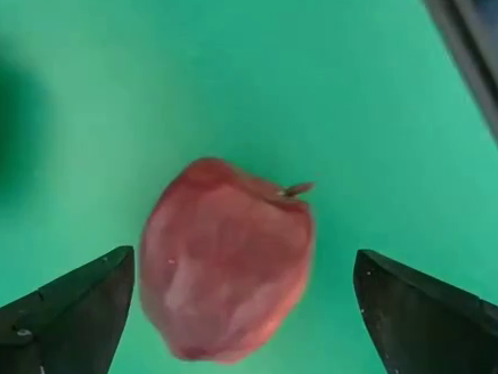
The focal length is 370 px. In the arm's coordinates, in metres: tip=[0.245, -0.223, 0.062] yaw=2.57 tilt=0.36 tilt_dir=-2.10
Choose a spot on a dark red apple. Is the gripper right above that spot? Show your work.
Dark red apple: at (227, 259)
Going straight down, the gripper lands at: (240, 261)
Offset right in the image ≈ -0.005 m
Offset up in the image ≈ 0.000 m
Image right, in the arm's axes = (cos(yaw), sin(yaw)) = (cos(2.57), sin(2.57)) = (-0.841, 0.541)
Image up, in the arm's axes = (-sin(yaw), cos(yaw)) = (-0.541, -0.841)
Move = offset right × image right + offset up × image up = -0.005 × (-0.841, 0.541) + 0.000 × (-0.541, -0.841) = (0.004, -0.003) m
Target = tip + move = (0.245, -0.223) + (0.004, -0.003) = (0.249, -0.226) m
Distance to move = √(0.004² + (-0.003)²) = 0.005 m
Lined up (within 0.02 m)? 0.005 < 0.02, so yes
